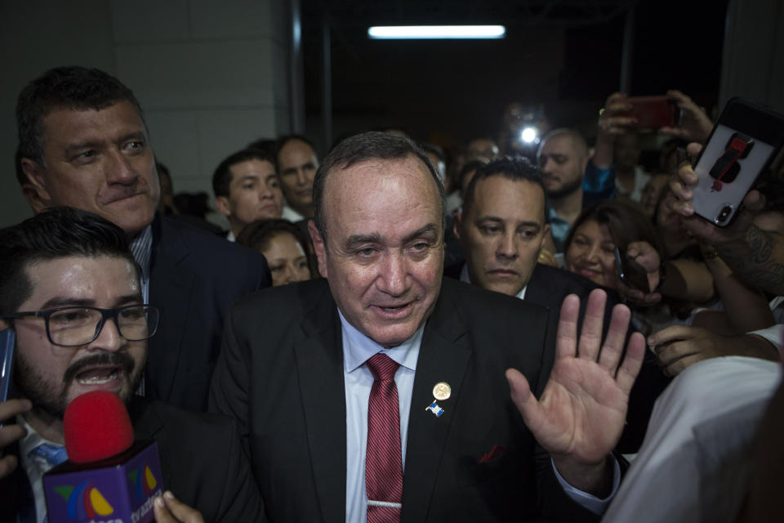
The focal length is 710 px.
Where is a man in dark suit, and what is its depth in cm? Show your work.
Position in the image: (126, 194)
Opposite edges: (46, 74), (205, 408)
Span in the image = √((205 − 46)² + (408 − 74)²) = 370 px
Physical span ≈ 55.9 cm
Depth = focal length × physical span / span in the image = 710 × 55.9 / 370 = 107.3 cm
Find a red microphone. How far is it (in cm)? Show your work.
Position in the image: (96, 427)
Opposite edges: (72, 462), (118, 396)
Span in the image = √((118 − 72)² + (462 − 396)²) = 80 px
Physical span ≈ 7.6 cm
Depth = focal length × physical span / span in the image = 710 × 7.6 / 80 = 67.5 cm
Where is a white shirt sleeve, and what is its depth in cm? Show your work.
Position in the image: (587, 497)
Opposite edges: (563, 489), (617, 490)
Span in the image = √((617 − 563)² + (490 − 489)²) = 54 px
Physical span ≈ 6.2 cm
Depth = focal length × physical span / span in the image = 710 × 6.2 / 54 = 81.5 cm
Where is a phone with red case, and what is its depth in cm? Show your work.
Position in the image: (652, 111)
Opposite edges: (618, 113), (679, 113)
Span in the image = 679 − 618 = 61 px
Physical span ≈ 11.6 cm
Depth = focal length × physical span / span in the image = 710 × 11.6 / 61 = 135.0 cm
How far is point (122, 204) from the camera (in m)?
1.07
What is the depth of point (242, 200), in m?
1.80
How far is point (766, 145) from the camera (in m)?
0.94
